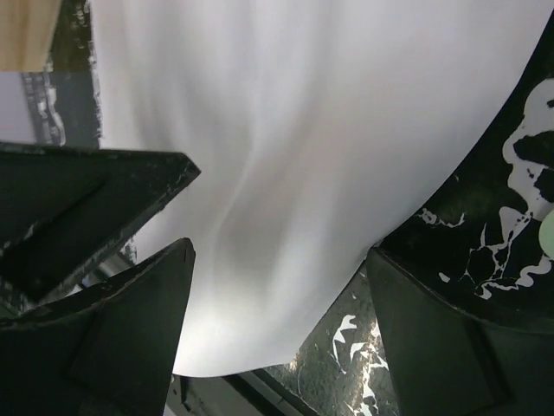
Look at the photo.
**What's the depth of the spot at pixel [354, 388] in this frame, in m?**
0.183 m.

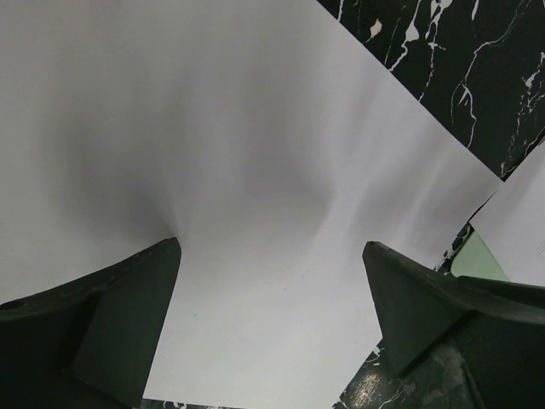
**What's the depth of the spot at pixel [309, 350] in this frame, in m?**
0.214 m.

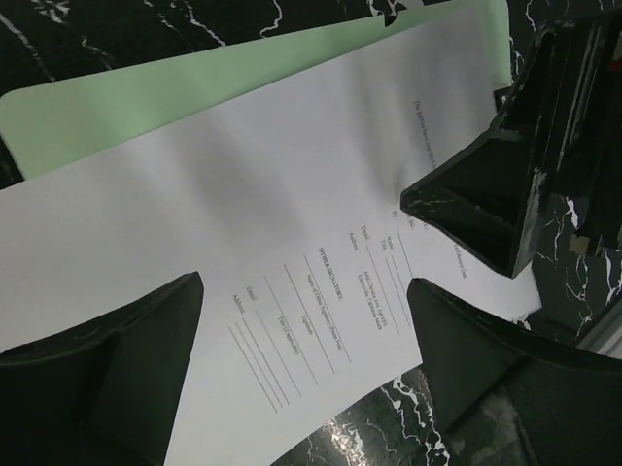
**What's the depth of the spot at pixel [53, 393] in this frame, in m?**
0.060 m.

